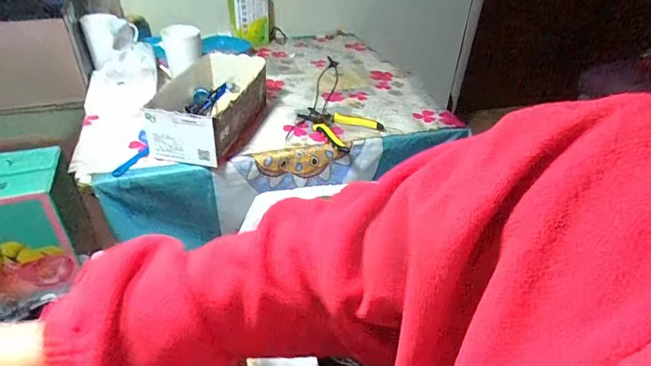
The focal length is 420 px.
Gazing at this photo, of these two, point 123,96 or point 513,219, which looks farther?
point 123,96

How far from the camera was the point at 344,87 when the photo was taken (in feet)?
3.109

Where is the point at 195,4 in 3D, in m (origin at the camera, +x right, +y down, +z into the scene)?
(-0.325, -0.445, 1.044)

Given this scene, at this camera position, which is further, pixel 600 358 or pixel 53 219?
pixel 53 219

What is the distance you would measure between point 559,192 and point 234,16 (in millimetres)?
985

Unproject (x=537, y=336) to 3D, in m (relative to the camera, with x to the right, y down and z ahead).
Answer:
(0.105, 0.076, 0.208)

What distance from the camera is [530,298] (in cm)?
21.4

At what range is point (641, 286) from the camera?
183mm

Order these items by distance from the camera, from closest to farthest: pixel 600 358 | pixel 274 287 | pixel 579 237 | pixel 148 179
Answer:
pixel 600 358, pixel 579 237, pixel 274 287, pixel 148 179

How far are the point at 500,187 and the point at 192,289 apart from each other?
0.764ft

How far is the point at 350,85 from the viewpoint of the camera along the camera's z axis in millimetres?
956

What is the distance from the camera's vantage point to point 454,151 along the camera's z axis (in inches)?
10.68

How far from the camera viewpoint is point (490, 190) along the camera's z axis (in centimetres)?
22.8

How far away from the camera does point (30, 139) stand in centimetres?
81.9

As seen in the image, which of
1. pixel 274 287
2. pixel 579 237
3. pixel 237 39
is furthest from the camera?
pixel 237 39

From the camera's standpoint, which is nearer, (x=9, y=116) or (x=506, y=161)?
(x=506, y=161)

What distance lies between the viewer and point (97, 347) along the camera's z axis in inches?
11.12

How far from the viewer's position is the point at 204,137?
0.659 metres

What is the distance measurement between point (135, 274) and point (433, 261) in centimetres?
21.9

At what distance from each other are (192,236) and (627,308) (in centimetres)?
71.2

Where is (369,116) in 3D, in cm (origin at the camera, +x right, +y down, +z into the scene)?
(8.8, -13.4, 84.3)

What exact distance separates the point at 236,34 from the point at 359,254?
0.923m

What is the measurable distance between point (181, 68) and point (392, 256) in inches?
29.22
